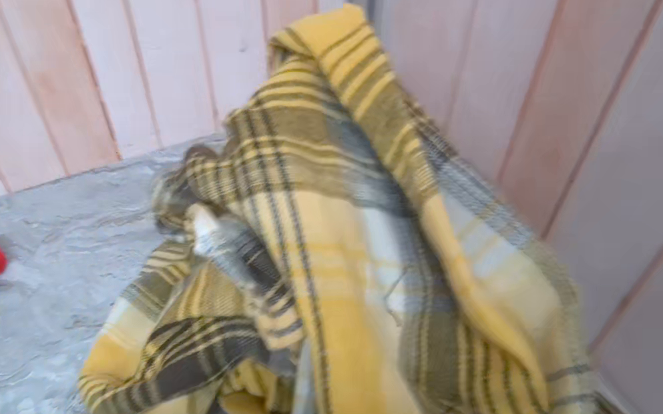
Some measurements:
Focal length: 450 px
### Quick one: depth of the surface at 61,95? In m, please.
0.416 meters

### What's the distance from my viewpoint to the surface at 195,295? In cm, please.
20.0 centimeters

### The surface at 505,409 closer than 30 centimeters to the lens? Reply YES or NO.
YES

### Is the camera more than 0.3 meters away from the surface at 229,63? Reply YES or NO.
YES

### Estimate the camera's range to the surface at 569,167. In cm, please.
34.8 centimeters

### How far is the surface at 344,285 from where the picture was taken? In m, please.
0.185 meters

